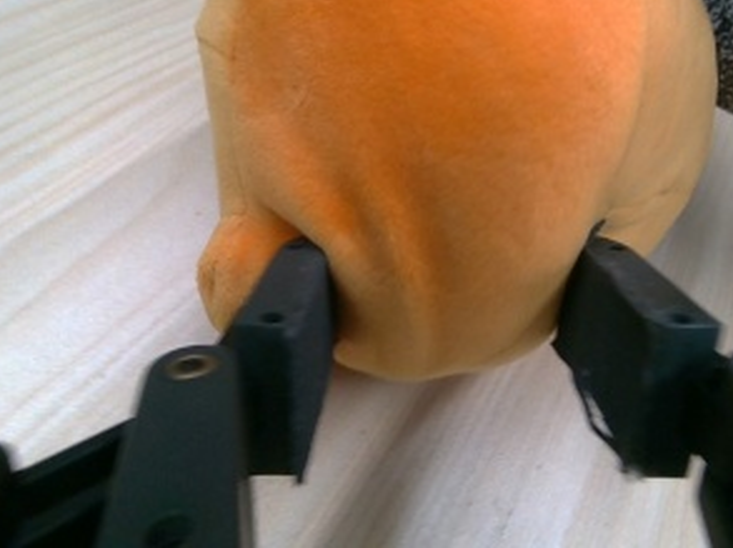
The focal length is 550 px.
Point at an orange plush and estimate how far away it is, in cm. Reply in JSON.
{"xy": [464, 91], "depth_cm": 7.5}
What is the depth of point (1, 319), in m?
0.135
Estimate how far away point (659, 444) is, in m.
0.074
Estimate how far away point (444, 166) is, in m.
0.079
